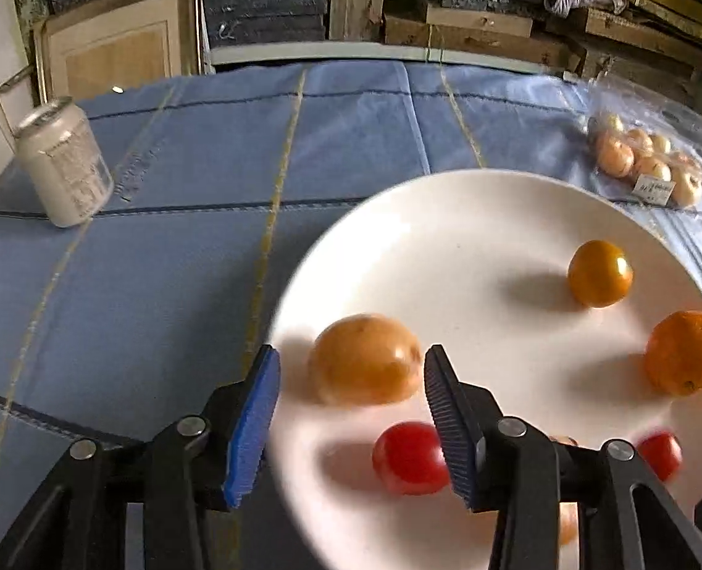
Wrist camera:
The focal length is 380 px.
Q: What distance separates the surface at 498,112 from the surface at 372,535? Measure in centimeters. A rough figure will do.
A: My estimate is 38 centimeters.
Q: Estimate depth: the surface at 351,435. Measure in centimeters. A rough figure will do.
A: About 15 centimeters.
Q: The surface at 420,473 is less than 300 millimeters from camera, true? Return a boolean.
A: true
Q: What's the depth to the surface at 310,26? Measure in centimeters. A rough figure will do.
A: Depth: 97 centimeters.
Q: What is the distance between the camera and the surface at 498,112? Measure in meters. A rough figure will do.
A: Looks like 0.34 meters.
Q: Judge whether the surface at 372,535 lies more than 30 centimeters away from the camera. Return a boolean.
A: false
